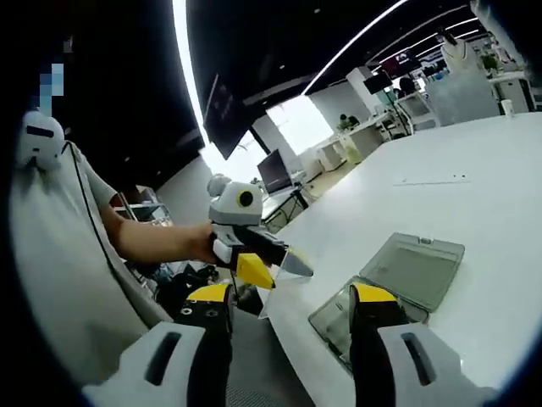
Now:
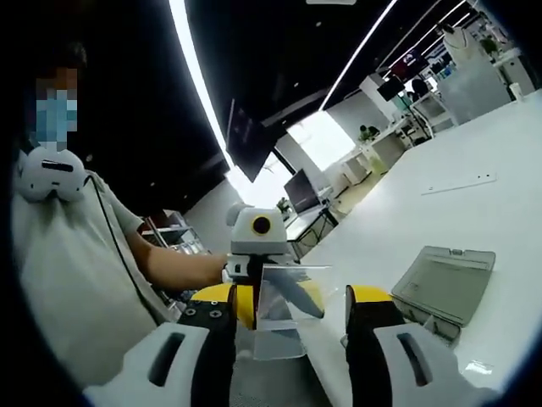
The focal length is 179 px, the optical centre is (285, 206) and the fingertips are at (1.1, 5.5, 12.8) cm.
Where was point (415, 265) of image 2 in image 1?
[383, 250]
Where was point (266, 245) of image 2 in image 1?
[248, 217]
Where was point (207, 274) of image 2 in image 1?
[177, 246]
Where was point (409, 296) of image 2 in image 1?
[377, 278]
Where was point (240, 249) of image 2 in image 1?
[223, 220]
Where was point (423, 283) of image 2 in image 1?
[391, 267]
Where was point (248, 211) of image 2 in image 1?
[234, 184]
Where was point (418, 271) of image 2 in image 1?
[386, 256]
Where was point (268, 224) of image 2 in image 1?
[251, 198]
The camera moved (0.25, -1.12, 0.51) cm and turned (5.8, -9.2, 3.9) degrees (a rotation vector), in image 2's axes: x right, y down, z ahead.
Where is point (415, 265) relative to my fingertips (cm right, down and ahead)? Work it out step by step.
In image 1: (383, 250)
Lens distortion: too large to triangulate
Depth by eye ≈ 25.2 cm
Right of the camera ≈ 24.0 cm
Down from the camera ≈ 10.9 cm
Offset = (right, down, depth) − fingertips = (24.0, 10.9, 25.2) − (1.1, 5.5, 12.8) = (22.9, 5.4, 12.4) cm
Between the fingers? no
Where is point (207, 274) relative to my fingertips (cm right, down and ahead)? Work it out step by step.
In image 1: (177, 246)
Lens distortion: too large to triangulate
Depth by eye ≈ 29.9 cm
Right of the camera ≈ -14.8 cm
Down from the camera ≈ 12.9 cm
Offset = (right, down, depth) − fingertips = (-14.8, 12.9, 29.9) − (1.1, 5.5, 12.8) = (-15.9, 7.4, 17.1) cm
Between the fingers? no
